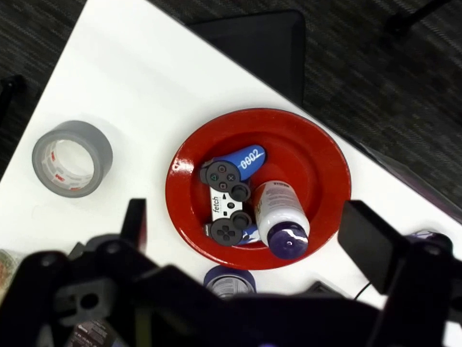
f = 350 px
**Question:** What is the distance between the grey tape roll located at (x=73, y=158) and the flat round red plate located at (x=304, y=140), measured point to point? [cm] Return JSON.
**Answer:** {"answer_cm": 33.8}

**Question:** ok so the grey tape roll located at (x=73, y=158) and the bottle located at (x=280, y=206), which one is further away from the camera in this shot
Return JSON.
**Answer:** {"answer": "grey tape roll"}

**Question:** Can you tell whether the bottle located at (x=280, y=206) is broader than 10 cm? Return JSON.
**Answer:** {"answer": false}

